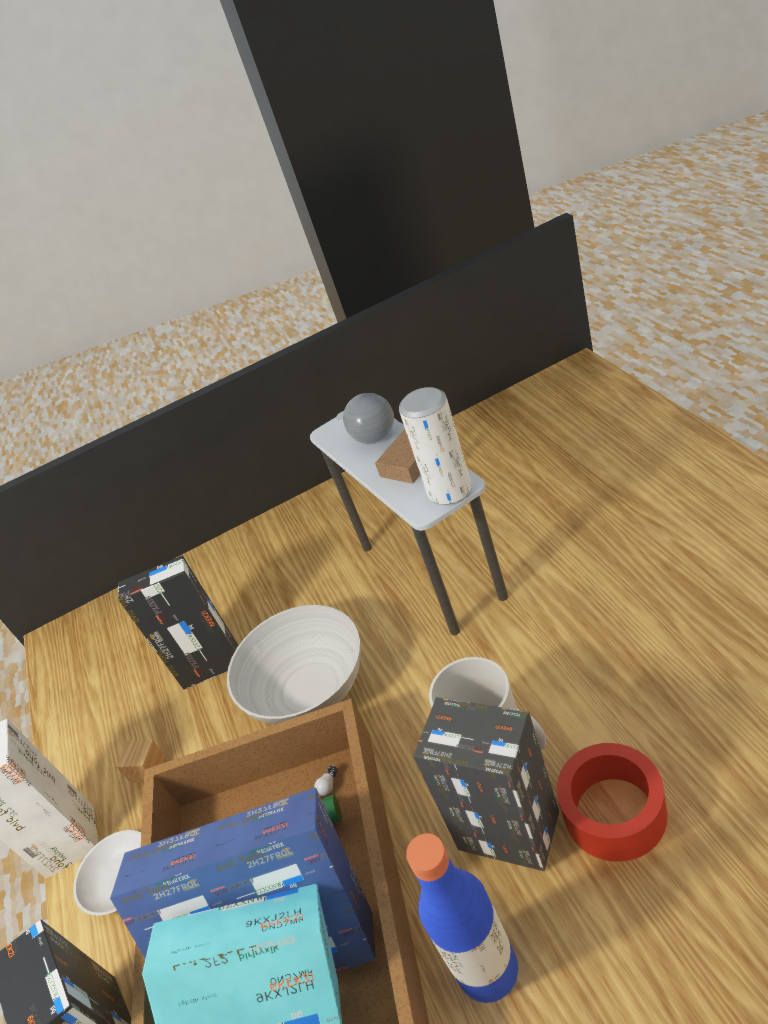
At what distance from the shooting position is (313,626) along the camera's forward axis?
3.727ft

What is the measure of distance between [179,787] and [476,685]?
14.85 inches

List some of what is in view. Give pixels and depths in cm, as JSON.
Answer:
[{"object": "box", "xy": [245, 964], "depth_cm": 69.9}]

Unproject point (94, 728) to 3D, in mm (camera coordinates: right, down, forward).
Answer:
(-405, 303, 1165)

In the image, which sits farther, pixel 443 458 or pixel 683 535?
pixel 683 535

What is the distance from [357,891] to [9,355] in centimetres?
365.5

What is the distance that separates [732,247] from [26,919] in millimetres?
2889

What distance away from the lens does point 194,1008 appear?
0.699 metres

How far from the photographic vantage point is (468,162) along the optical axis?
1.671 m

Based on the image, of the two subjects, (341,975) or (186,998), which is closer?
(186,998)

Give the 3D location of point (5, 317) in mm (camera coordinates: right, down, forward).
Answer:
(-1702, -875, 3750)

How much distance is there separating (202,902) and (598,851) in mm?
383

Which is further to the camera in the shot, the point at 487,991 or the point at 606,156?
the point at 606,156

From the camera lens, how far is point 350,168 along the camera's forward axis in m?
1.585

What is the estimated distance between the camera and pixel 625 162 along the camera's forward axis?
3.710m

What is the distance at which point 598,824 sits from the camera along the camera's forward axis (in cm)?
80.9

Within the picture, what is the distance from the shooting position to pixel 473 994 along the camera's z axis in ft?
2.488

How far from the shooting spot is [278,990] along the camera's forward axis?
0.707m
